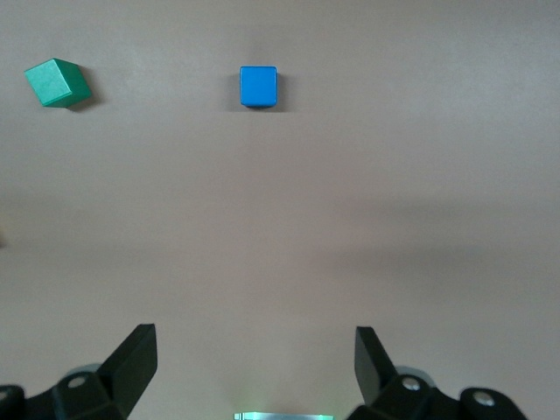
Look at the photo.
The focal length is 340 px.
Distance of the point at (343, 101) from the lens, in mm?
Its depth is about 508 mm.
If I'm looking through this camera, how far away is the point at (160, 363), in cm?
That's 62.9 cm.
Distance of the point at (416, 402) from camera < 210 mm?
yes
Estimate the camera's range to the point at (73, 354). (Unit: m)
Around 0.625 m.
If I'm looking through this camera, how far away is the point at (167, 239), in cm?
Roughly 56.5 cm from the viewpoint.
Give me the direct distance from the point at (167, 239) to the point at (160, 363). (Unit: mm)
Looks like 249 mm.
